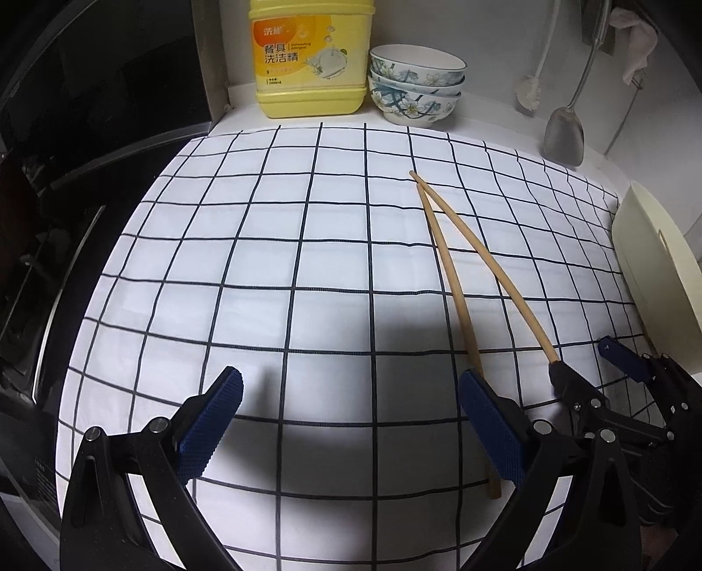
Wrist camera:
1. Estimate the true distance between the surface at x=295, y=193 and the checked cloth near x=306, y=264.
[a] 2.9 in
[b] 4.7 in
a
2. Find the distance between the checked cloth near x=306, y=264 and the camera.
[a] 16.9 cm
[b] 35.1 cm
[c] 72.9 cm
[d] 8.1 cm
a
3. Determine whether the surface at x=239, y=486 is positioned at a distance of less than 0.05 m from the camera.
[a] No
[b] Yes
a
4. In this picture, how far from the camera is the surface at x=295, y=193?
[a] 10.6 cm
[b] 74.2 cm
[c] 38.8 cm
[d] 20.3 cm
d
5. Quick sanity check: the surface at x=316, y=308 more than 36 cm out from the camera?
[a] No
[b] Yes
a
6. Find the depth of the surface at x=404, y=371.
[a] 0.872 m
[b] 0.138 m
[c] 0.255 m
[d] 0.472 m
b
